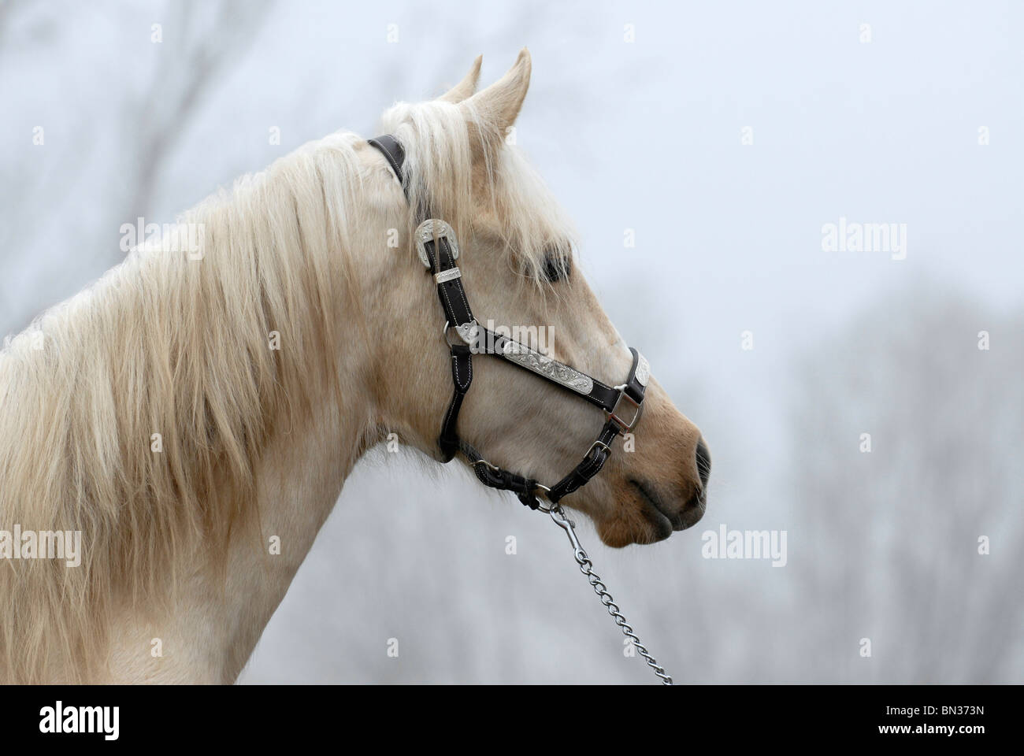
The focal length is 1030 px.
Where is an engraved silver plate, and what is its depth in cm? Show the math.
Location: (547, 367)
Endpoints: (502, 346), (592, 387)
Apparent size = √((592 - 502)² + (387 - 346)²) = 99 px
Physical size ≈ 12.3 cm
Depth = focal length × physical size / apparent size = 1030 × 12.3 / 99 = 128.0 cm
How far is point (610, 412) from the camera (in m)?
1.310
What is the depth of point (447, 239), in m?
1.224
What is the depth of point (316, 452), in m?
1.219
